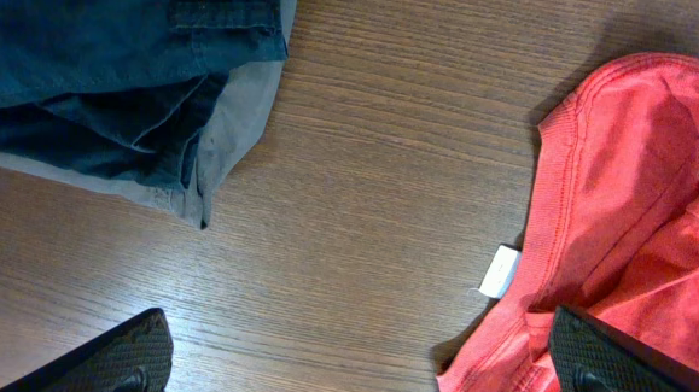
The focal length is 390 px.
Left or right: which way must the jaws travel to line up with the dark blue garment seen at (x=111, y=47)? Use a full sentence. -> Relative to the gripper, the dark blue garment seen at (x=111, y=47) is on the left.
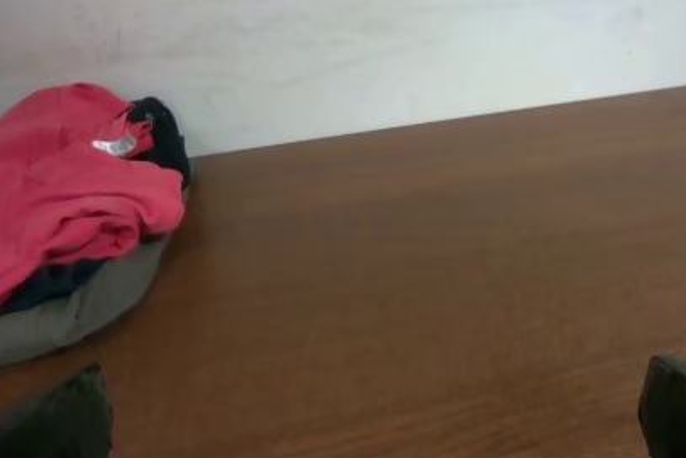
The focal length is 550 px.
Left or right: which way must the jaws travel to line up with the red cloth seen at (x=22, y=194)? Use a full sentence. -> Relative to the gripper, the red cloth seen at (x=22, y=194) is on the left.
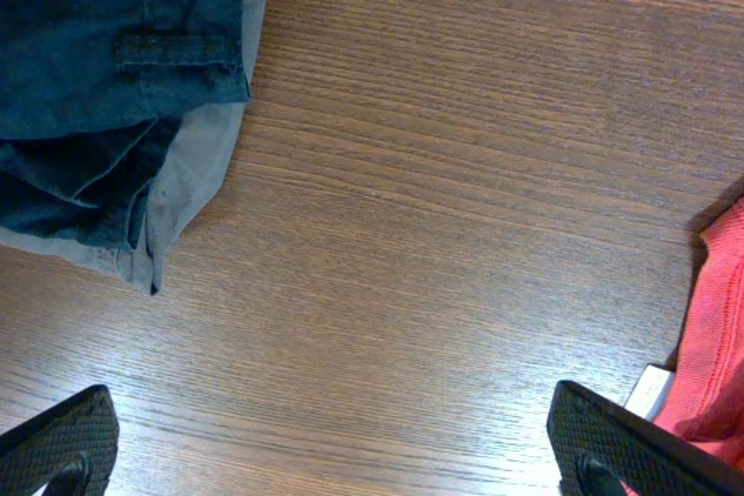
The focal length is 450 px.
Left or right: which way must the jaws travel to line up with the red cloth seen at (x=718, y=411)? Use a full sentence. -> Relative to the gripper, the red cloth seen at (x=718, y=411) is on the right.
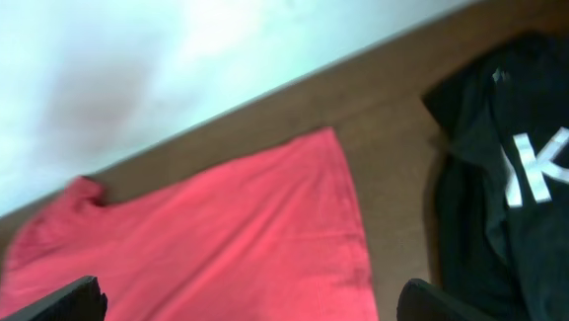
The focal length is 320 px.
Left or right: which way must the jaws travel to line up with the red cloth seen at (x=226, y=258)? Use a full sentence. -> Relative to the gripper, the red cloth seen at (x=226, y=258) is on the left.
